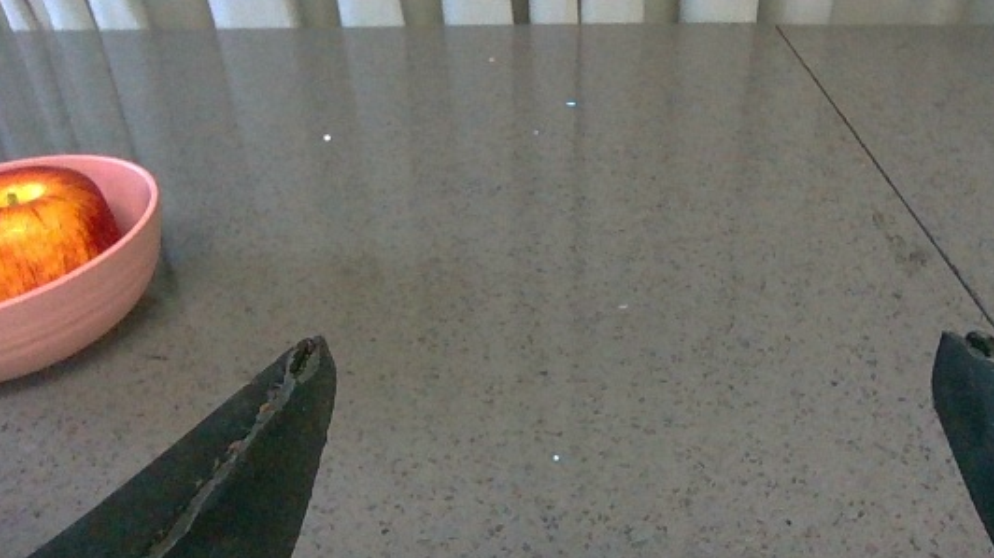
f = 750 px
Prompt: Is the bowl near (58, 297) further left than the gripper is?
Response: Yes.

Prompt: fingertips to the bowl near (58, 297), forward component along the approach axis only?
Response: Approx. 15.6 centimetres.

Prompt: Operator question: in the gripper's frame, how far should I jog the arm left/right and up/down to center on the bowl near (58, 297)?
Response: Left by 20.6 centimetres; down by 11.6 centimetres.

